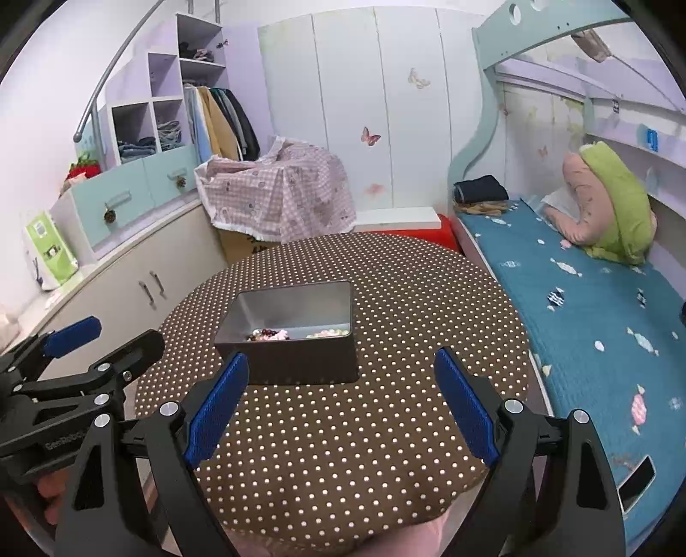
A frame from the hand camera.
The 3D distance between point (488,280) and point (542,222) comes to 133.3 cm.
The distance from point (151,250) to point (300,136) is 122.2 cm.
From the camera's viewpoint, the closer of point (151,250) and point (488,280) is point (488,280).
Measured from the camera, point (131,341) is 10.9 cm away.
Measured point to point, point (351,348) and point (344,241) are 36.4 cm apart.
The nearer to the camera, of point (351,348) and point (344,241), is point (351,348).
Checking point (542,222) against point (300,136), the farther from the camera turns out to be point (300,136).
